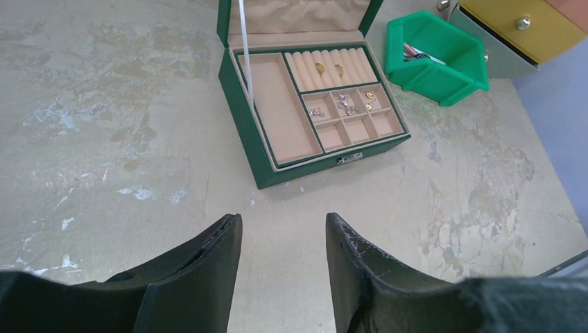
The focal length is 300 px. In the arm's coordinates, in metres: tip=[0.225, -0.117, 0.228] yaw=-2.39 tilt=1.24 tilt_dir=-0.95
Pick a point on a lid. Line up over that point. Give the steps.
Lid: pixel (274, 16)
Going straight down, the gripper lands at: (220, 259)
Gap right in the image ≈ 0.026 m
Gap up in the image ≈ 0.286 m
Image right, in the arm's axes = (cos(yaw), sin(yaw)) = (cos(-2.39), sin(-2.39)) = (-0.731, -0.683)
Image up, in the arm's axes = (-sin(yaw), cos(yaw)) = (0.683, -0.731)
Move = gap right × image right + gap up × image up = 0.026 × (-0.731, -0.683) + 0.286 × (0.683, -0.731) = (0.176, -0.227) m
Target = tip + move = (0.225, -0.117) + (0.176, -0.227) = (0.401, -0.344) m
Length of the move = √(0.176² + (-0.227)²) = 0.287 m
Lined up before the move (within 0.02 m)? 0.287 ≥ 0.02, so no
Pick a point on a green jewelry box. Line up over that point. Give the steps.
Green jewelry box: pixel (323, 121)
Going straight down, the gripper lands at: (220, 259)
Gap right in the image ≈ 0.106 m
Gap up in the image ≈ 0.171 m
Image right, in the arm's axes = (cos(yaw), sin(yaw)) = (cos(-2.39), sin(-2.39)) = (-0.731, -0.683)
Image up, in the arm's axes = (-sin(yaw), cos(yaw)) = (0.683, -0.731)
Move = gap right × image right + gap up × image up = 0.106 × (-0.731, -0.683) + 0.171 × (0.683, -0.731) = (0.039, -0.197) m
Target = tip + move = (0.225, -0.117) + (0.039, -0.197) = (0.264, -0.314) m
Length of the move = √(0.039² + (-0.197)²) = 0.201 m
Lined up before the move (within 0.02 m)? 0.201 ≥ 0.02, so no
